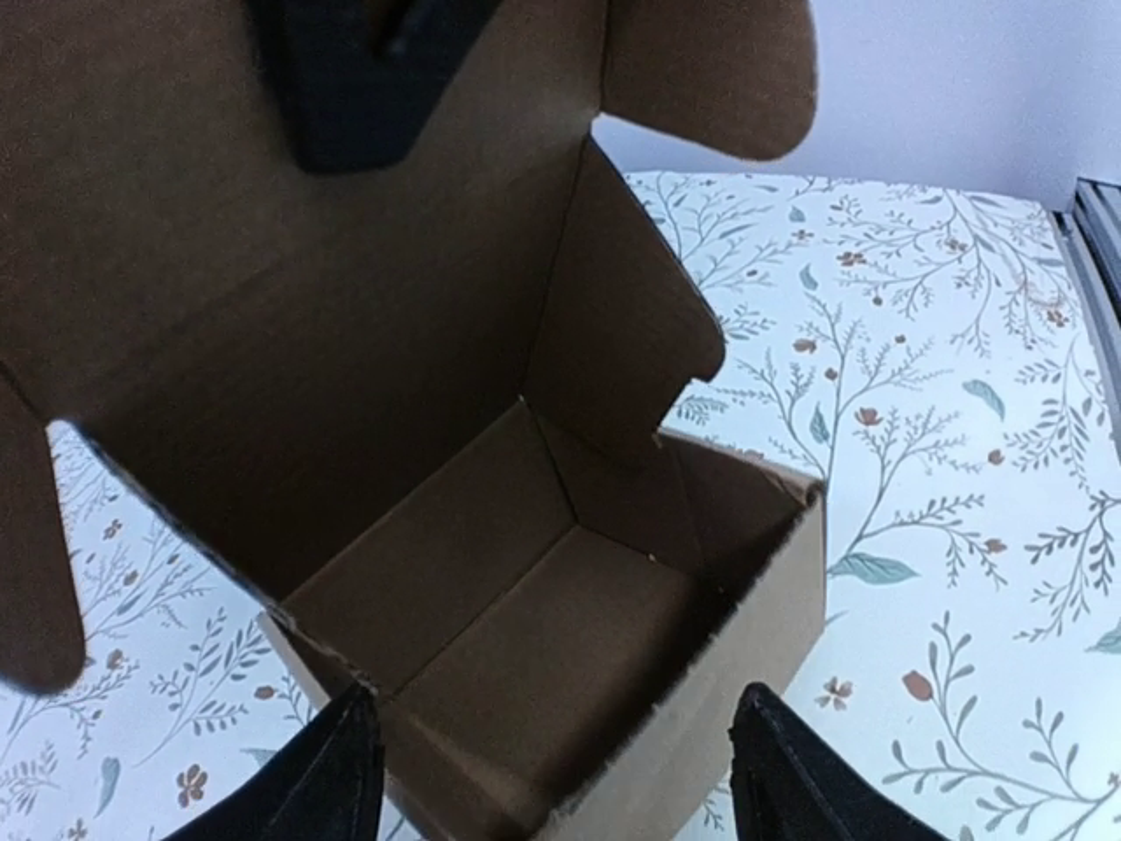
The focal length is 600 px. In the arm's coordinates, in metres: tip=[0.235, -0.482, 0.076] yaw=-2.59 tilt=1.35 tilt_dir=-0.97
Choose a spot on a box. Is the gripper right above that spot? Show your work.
Box: at (277, 384)
Where the gripper would land: (616, 812)
Offset right in the picture ≈ -0.031 m
Offset up in the picture ≈ 0.028 m
Picture right, in the arm's axes = (cos(yaw), sin(yaw)) = (cos(-2.59), sin(-2.59)) = (-0.852, -0.524)
Picture up, in the arm's axes = (-sin(yaw), cos(yaw)) = (0.524, -0.852)
Move = offset right × picture right + offset up × picture up = -0.031 × (-0.852, -0.524) + 0.028 × (0.524, -0.852) = (0.041, -0.008) m
New position = tip + move = (0.235, -0.482) + (0.041, -0.008) = (0.276, -0.490) m
Length of the move = √(0.041² + (-0.008)²) = 0.042 m
Lined up (within 0.02 m)? 0.042 ≥ 0.02, so no
